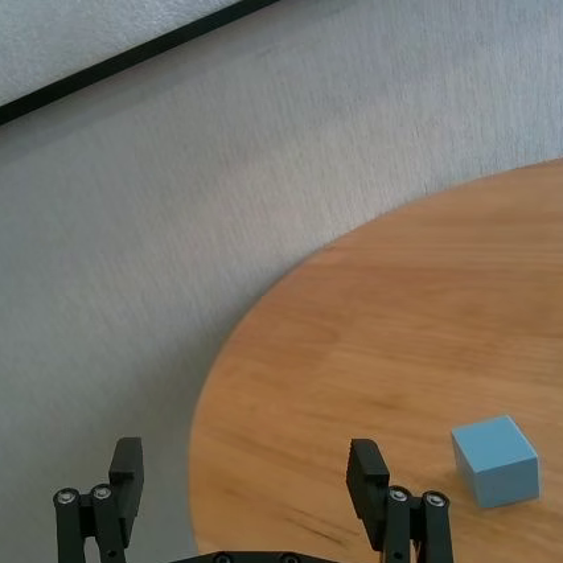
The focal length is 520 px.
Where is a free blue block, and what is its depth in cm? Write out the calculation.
Location: (497, 459)
Endpoints: (487, 421), (508, 503)
Span in pixels = √((508 - 487)² + (503 - 421)²) = 85 px
Actual span ≈ 4.1 cm
Distance from the camera = focal length × actual span / span in pixels = 520 × 4.1 / 85 = 25.1 cm
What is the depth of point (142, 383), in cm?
55.6
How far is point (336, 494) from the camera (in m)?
0.302
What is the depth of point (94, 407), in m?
0.548
